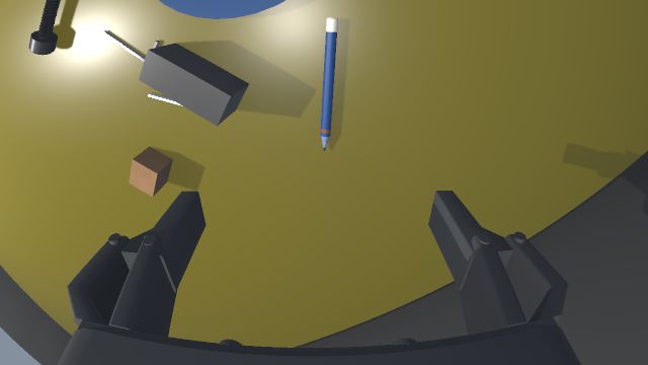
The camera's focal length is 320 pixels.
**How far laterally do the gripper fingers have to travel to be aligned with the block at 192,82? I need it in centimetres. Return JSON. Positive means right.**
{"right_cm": -10.3}

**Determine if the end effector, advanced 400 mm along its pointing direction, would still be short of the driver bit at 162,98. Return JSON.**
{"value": false}

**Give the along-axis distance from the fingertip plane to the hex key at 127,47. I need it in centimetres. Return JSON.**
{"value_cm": 19.8}

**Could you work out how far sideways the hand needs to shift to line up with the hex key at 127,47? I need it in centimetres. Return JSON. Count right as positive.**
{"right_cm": -20.1}

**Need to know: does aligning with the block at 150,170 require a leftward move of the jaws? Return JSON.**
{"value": true}

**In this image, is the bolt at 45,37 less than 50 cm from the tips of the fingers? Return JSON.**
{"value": true}

